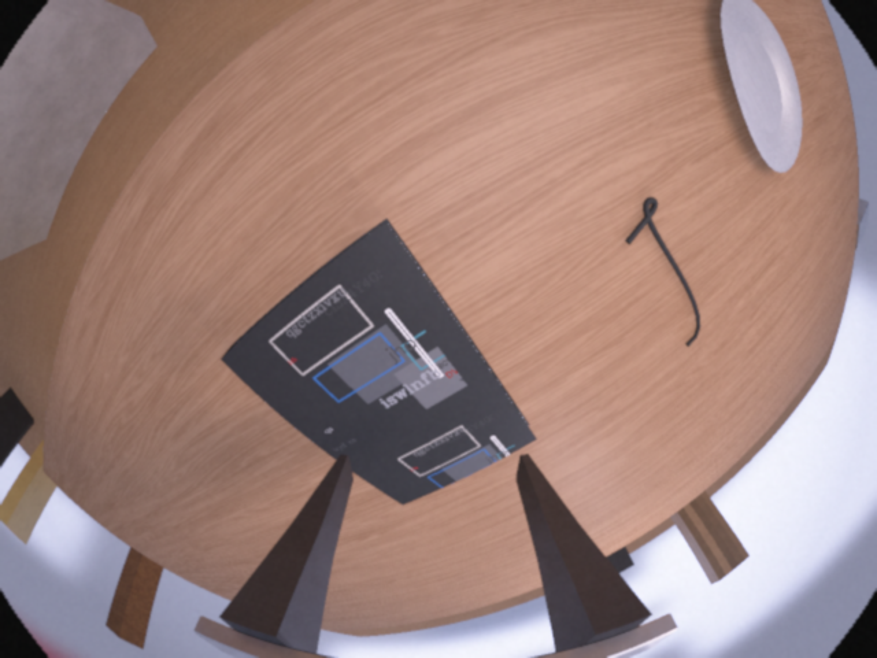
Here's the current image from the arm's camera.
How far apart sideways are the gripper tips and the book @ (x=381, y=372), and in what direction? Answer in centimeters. 3.2 cm left, more or less.
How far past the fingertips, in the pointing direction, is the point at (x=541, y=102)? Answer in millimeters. Around 79 mm to go.
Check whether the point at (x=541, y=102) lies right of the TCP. yes
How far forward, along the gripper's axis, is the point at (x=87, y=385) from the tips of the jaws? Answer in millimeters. The point at (x=87, y=385): 60 mm.
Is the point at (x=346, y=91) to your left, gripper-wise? yes
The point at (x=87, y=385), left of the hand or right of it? For the point at (x=87, y=385), it's left.
